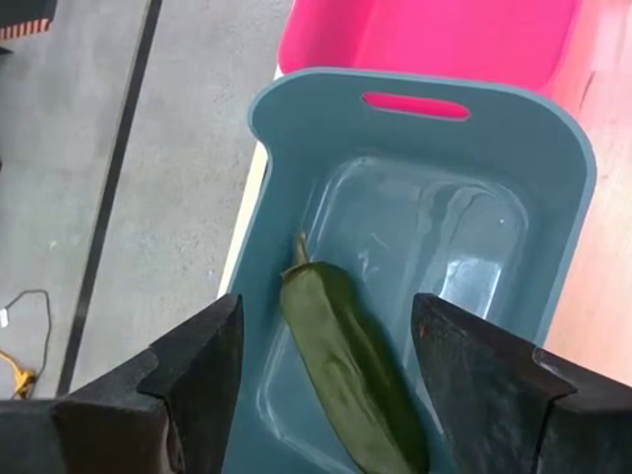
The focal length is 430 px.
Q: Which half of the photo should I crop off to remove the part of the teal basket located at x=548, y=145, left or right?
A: right
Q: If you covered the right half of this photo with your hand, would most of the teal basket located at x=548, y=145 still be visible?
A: no
